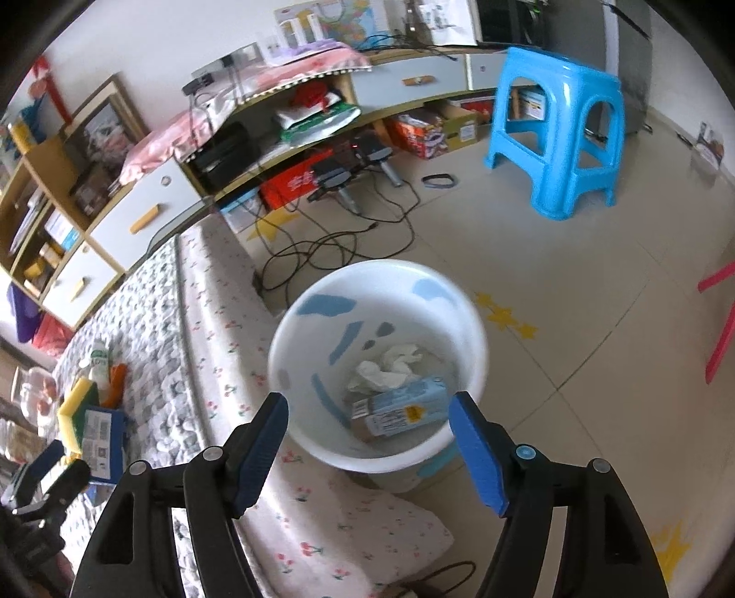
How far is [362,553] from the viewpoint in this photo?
0.154 m

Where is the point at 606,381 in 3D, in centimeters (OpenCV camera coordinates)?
(48.8, 11.9, 42.1)

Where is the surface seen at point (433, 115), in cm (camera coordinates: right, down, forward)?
(23.5, -76.1, 81.4)

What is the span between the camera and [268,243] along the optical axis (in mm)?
816

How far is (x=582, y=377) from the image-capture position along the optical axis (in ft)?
1.448

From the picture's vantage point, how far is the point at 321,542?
15.3 cm

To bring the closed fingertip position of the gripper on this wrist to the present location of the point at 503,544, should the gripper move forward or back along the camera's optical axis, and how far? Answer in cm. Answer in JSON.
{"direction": "back", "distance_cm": 8.8}

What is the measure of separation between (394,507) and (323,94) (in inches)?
41.85

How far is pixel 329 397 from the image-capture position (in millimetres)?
334

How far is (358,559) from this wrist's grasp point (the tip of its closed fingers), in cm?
12.8

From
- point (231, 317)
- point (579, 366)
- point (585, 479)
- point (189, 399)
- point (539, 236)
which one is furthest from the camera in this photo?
point (539, 236)

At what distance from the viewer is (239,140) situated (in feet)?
2.073

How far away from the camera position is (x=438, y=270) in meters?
0.634

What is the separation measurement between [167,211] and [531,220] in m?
1.044

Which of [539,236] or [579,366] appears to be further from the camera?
[539,236]

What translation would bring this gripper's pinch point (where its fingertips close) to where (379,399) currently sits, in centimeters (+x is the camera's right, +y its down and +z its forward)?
(1.1, 5.7, 21.3)

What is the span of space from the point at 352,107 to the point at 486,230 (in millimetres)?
546

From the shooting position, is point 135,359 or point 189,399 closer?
point 189,399

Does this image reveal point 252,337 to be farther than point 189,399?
Yes

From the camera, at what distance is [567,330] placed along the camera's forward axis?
1.624 ft

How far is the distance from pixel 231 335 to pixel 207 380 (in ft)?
0.173

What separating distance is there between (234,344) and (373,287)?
0.500 ft

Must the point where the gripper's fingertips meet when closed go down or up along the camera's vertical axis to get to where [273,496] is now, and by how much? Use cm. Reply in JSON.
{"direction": "down", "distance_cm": 9.3}

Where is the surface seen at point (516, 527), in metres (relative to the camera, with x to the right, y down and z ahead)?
(0.033, 0.045, 0.044)

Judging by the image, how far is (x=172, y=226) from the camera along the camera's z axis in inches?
22.63

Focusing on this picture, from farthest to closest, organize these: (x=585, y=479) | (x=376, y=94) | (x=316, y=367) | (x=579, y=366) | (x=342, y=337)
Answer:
(x=376, y=94) > (x=579, y=366) > (x=342, y=337) > (x=316, y=367) > (x=585, y=479)

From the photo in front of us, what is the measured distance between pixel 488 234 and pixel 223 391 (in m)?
0.678
